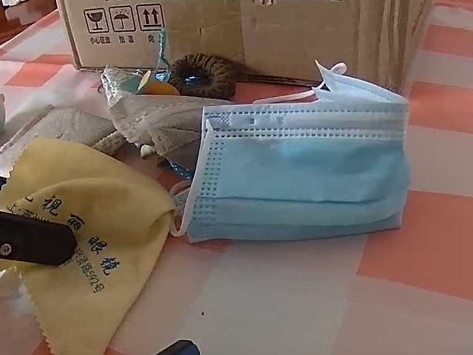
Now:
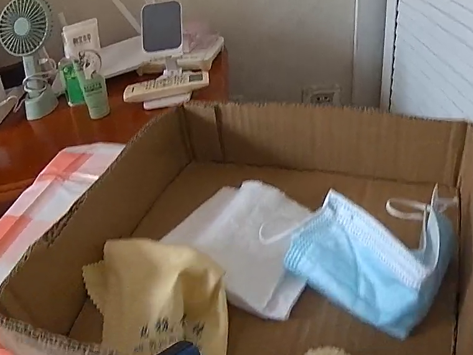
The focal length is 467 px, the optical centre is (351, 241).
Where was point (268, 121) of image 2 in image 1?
out of view
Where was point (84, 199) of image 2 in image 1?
out of view
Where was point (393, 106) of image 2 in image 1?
hidden
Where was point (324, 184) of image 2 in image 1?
out of view
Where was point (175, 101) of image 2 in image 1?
out of view
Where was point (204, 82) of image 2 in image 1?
out of view
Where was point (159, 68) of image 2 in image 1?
out of view
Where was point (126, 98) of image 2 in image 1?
out of view
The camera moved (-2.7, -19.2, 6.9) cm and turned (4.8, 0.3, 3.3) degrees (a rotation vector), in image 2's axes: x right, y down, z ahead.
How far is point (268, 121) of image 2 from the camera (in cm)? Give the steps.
Match in image 1: out of view, so can't triangulate
Depth ≈ 37.0 cm
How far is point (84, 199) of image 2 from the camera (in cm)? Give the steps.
Match in image 1: out of view, so can't triangulate
Depth ≈ 27.1 cm
